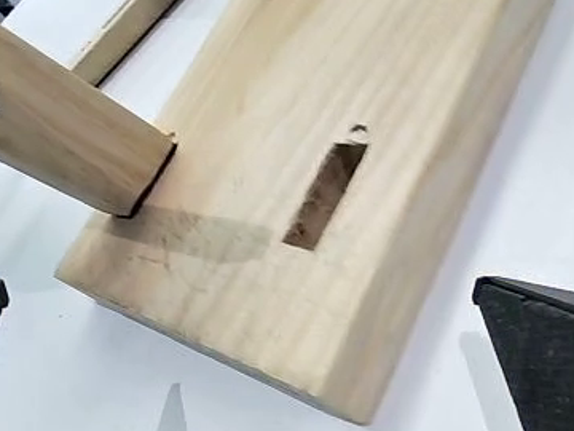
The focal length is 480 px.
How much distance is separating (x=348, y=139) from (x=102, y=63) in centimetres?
26.7

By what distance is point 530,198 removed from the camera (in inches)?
5.10

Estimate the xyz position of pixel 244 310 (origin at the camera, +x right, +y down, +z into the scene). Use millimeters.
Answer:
(-12, 26, 131)

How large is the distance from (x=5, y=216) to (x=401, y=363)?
0.998 feet

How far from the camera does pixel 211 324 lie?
0.445 feet

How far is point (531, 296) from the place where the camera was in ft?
0.278

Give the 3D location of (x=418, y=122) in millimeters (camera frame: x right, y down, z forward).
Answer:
(34, -24, 137)

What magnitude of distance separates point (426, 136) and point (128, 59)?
0.276 m

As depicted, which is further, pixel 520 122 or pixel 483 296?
pixel 520 122

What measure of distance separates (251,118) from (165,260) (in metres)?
0.061

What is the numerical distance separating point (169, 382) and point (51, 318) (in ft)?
0.313

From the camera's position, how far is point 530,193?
13.0 centimetres

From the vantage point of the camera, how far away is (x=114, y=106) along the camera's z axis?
179 millimetres

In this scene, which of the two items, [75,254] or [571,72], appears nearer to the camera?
[571,72]

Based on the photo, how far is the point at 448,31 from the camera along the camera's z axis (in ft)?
0.497

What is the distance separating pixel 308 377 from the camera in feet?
0.364

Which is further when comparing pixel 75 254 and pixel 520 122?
pixel 75 254

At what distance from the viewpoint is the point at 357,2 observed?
0.186 m

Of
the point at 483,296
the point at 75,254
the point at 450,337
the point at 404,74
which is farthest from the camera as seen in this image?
the point at 75,254

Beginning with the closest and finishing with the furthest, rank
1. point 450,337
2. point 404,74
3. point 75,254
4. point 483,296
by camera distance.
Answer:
point 483,296 < point 450,337 < point 404,74 < point 75,254

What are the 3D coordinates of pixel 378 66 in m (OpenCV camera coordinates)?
(0.027, -0.045, 0.159)

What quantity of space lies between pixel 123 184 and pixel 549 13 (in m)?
0.149

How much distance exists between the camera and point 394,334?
121mm
